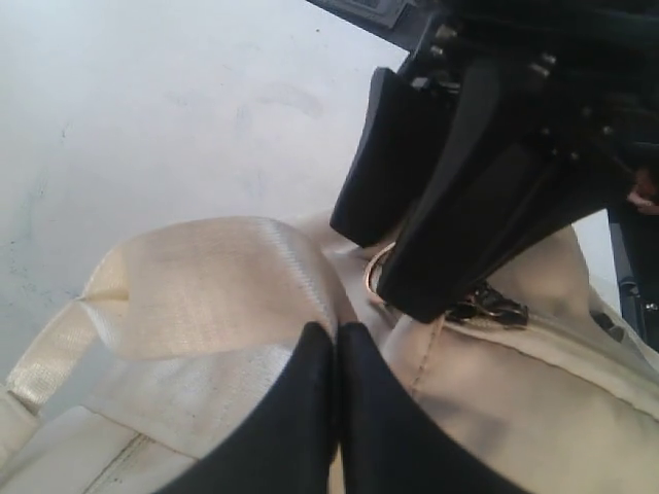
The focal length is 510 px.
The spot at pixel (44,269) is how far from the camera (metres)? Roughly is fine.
0.32 m.
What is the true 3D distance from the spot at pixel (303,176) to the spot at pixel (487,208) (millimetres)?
306 mm.
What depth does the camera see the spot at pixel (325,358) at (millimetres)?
97 mm.
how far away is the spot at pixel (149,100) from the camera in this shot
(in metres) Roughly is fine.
0.42 m.
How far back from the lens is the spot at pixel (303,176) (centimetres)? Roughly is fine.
43 cm.
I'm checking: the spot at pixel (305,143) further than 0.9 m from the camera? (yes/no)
No.
